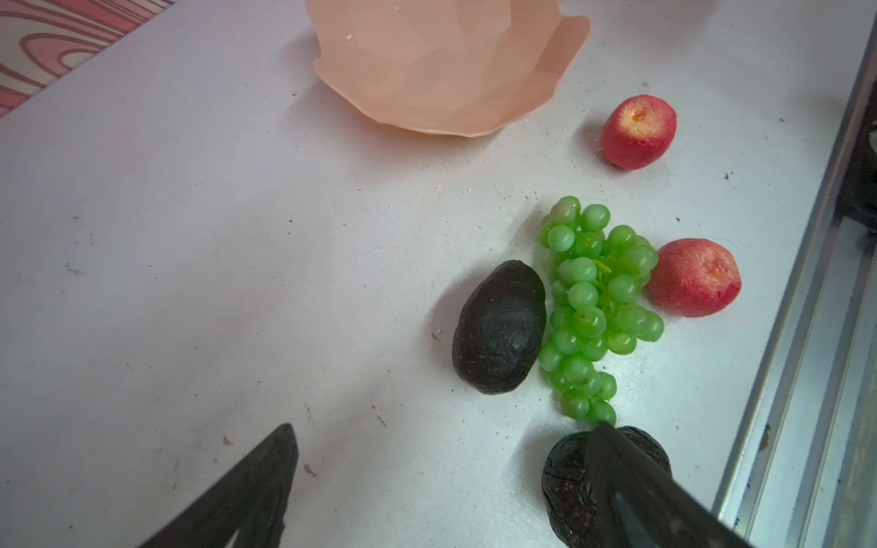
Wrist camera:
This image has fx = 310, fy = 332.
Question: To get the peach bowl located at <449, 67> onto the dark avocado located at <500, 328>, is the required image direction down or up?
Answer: down

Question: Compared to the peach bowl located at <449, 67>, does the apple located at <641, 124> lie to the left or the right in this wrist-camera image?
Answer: right

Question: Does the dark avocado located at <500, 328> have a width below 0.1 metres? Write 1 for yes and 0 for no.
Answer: 1

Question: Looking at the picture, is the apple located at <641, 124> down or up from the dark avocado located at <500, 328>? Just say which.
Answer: up

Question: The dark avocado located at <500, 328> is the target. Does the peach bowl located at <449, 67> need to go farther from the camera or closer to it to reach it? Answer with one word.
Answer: closer

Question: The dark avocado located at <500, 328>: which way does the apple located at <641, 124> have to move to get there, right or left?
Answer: left

